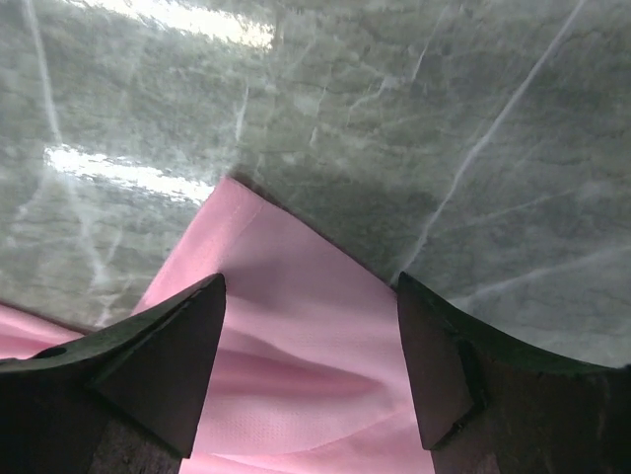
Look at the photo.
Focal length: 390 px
### my fingertips and the pink cloth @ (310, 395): how far apart, in inches? Number only.
2.2

